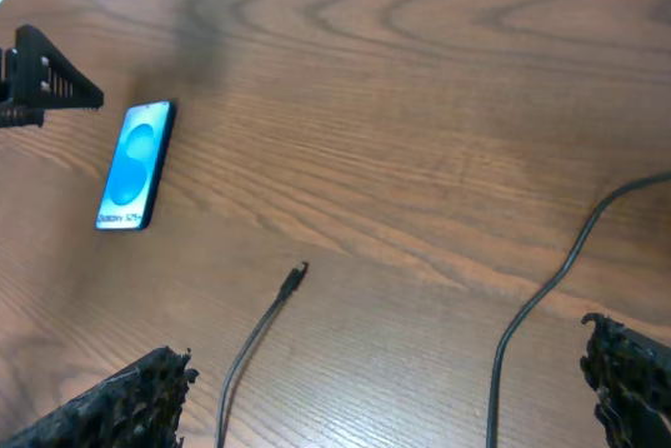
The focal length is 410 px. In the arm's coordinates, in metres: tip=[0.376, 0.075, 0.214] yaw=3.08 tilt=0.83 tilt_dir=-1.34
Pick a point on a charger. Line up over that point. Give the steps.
Charger: at (293, 279)
Where the gripper would land: (462, 372)
Offset right in the picture ≈ -0.138 m
Offset up in the picture ≈ 0.075 m
Picture right, in the arm's axes = (cos(yaw), sin(yaw)) = (cos(3.08), sin(3.08)) = (-0.998, 0.062)
Picture up, in the arm's axes = (-sin(yaw), cos(yaw)) = (-0.062, -0.998)
Move = offset right * picture right + offset up * picture up = -0.138 * (-0.998, 0.062) + 0.075 * (-0.062, -0.998) = (0.133, -0.083) m
Goal = tip + move = (0.376, 0.075) + (0.133, -0.083) = (0.509, -0.008) m
Length of the move = sqrt(0.133^2 + (-0.083)^2) = 0.157 m
Lined up already (within 0.02 m)? 0.157 >= 0.02, so no
